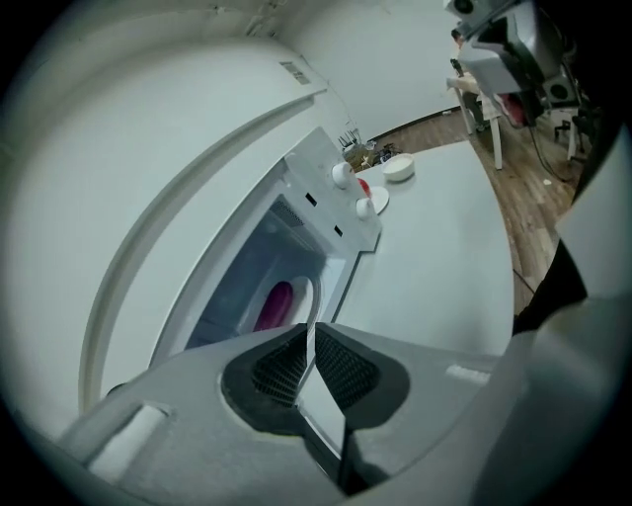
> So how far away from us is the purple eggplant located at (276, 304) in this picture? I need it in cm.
The camera is 28.4 cm from the purple eggplant located at (276, 304).
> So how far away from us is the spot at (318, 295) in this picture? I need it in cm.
The camera is 28.5 cm from the spot at (318, 295).
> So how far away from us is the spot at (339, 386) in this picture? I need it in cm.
The camera is 6.8 cm from the spot at (339, 386).
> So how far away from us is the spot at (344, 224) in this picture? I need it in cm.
The camera is 26.3 cm from the spot at (344, 224).
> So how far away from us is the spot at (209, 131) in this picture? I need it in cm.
The camera is 86.6 cm from the spot at (209, 131).
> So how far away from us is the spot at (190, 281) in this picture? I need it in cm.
The camera is 12.5 cm from the spot at (190, 281).
